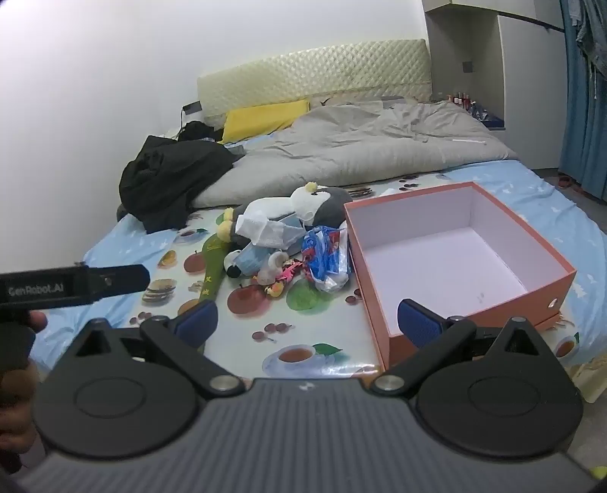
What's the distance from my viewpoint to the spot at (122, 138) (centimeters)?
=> 162.1
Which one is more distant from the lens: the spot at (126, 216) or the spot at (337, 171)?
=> spot at (126, 216)
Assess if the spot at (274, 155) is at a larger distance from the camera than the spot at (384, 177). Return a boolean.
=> True
